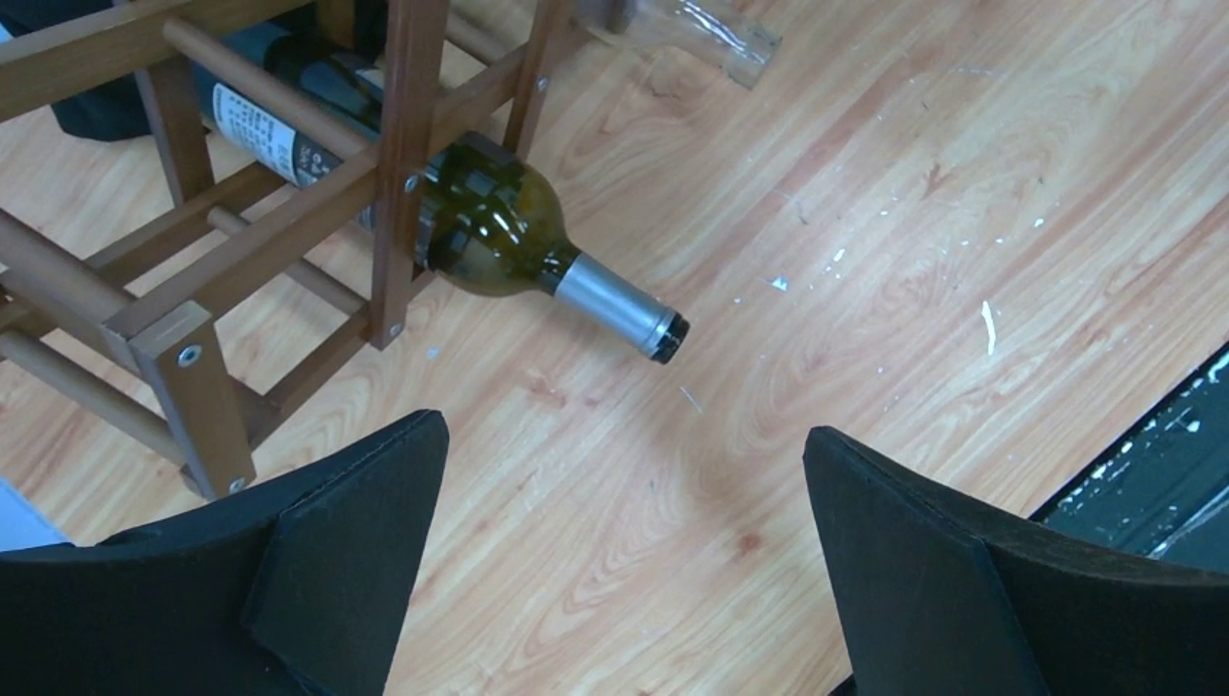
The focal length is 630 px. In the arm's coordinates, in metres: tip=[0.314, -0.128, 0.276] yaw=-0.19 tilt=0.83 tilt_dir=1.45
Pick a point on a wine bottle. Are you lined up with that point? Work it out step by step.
Wine bottle: at (497, 250)
Where the gripper would land if lowered vertically: (655, 366)
Error right in the image ≈ -0.072 m
Error up in the image ≈ 0.060 m
Image right, in the arm's axes = (cos(yaw), sin(yaw)) = (cos(-0.19), sin(-0.19)) = (0.982, -0.189)
Image up, in the arm's axes = (-sin(yaw), cos(yaw)) = (0.189, 0.982)
Move = error right × image right + error up × image up = -0.072 × (0.982, -0.189) + 0.060 × (0.189, 0.982) = (-0.059, 0.073) m
New position = tip + move = (0.314, -0.128) + (-0.059, 0.073) = (0.255, -0.055) m
Length of the move = √((-0.059)² + 0.073²) = 0.094 m
Lined up (within 0.02 m)? 0.094 ≥ 0.02, so no
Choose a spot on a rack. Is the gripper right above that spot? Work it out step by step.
Rack: at (65, 293)
Where the gripper would land if lowered vertically: (655, 366)
Error right in the image ≈ -0.162 m
Error up in the image ≈ 0.031 m
Image right, in the arm's axes = (cos(yaw), sin(yaw)) = (cos(-0.19), sin(-0.19)) = (0.982, -0.189)
Image up, in the arm's axes = (-sin(yaw), cos(yaw)) = (0.189, 0.982)
Move = error right × image right + error up × image up = -0.162 × (0.982, -0.189) + 0.031 × (0.189, 0.982) = (-0.153, 0.061) m
New position = tip + move = (0.314, -0.128) + (-0.153, 0.061) = (0.161, -0.067) m
Length of the move = √((-0.153)² + 0.061²) = 0.165 m
Lined up (within 0.02 m)? 0.165 ≥ 0.02, so no
